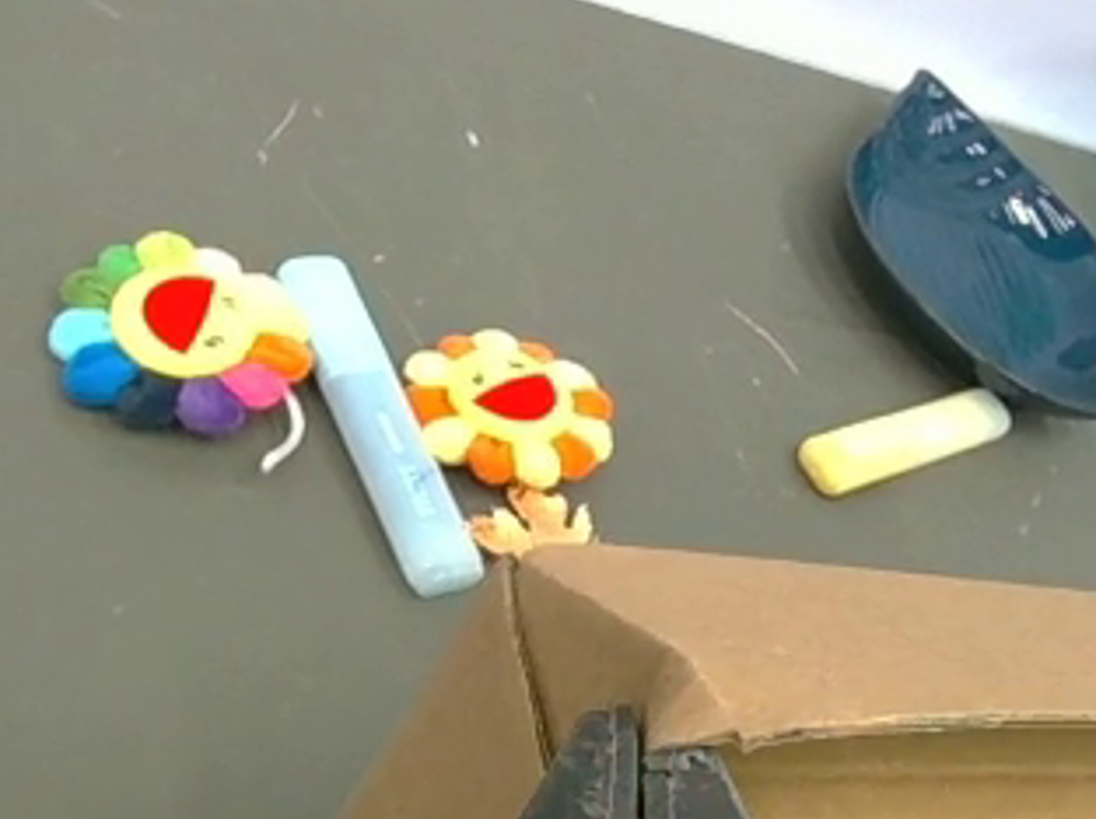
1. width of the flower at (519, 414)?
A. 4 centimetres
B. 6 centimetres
B.
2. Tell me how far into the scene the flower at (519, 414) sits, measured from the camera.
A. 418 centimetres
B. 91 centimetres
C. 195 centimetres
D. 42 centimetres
D.
